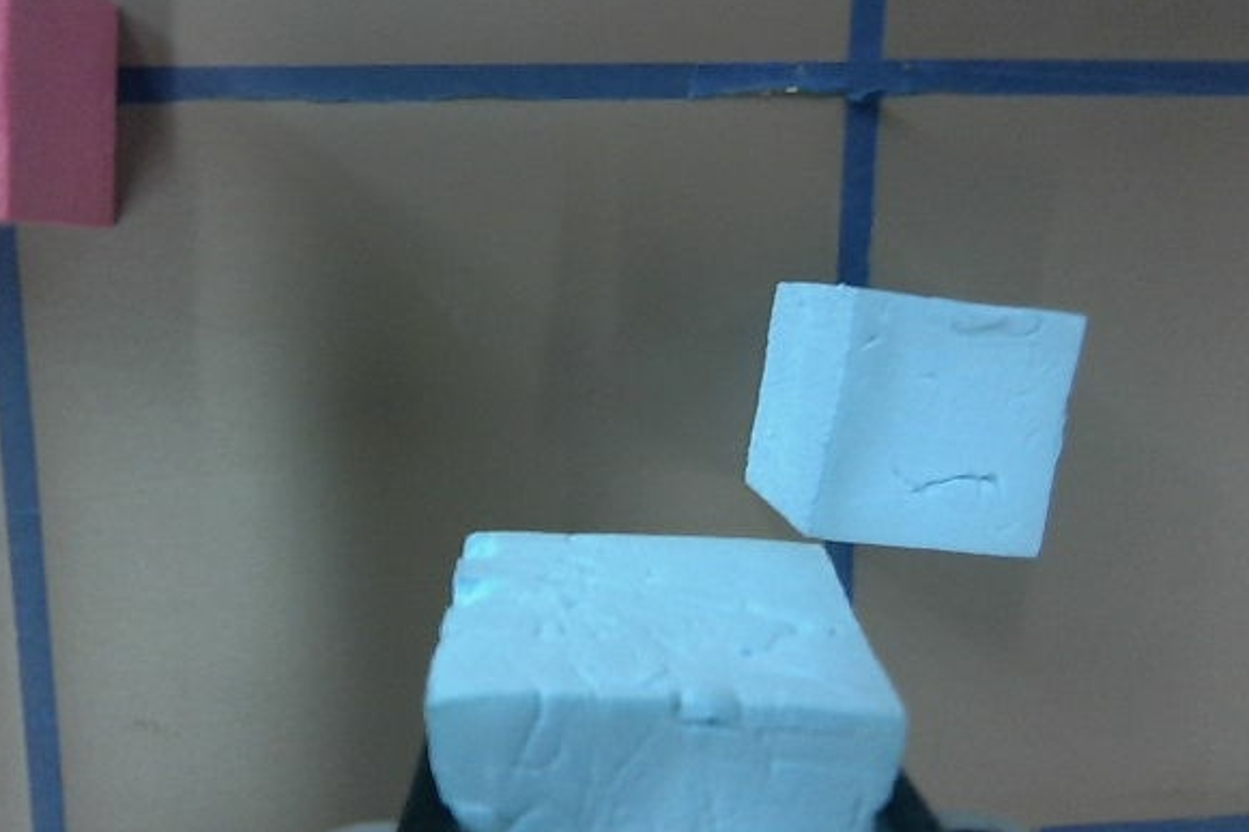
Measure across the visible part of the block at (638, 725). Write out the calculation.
Physical size ≈ 5.7 cm
Endpoints: (428, 725), (903, 725)
Apparent size = 903 − 428 = 475 px
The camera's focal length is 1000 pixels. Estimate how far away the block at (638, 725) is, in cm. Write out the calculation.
Depth = focal length × physical size / apparent size = 1000 × 5.7 / 475 = 12.0 cm
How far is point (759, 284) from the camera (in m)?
0.291
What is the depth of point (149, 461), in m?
0.287
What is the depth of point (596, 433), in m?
0.294
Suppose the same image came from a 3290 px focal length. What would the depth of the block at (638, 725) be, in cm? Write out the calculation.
Depth = focal length × physical size / apparent size = 3290 × 5.7 / 475 = 39.5 cm
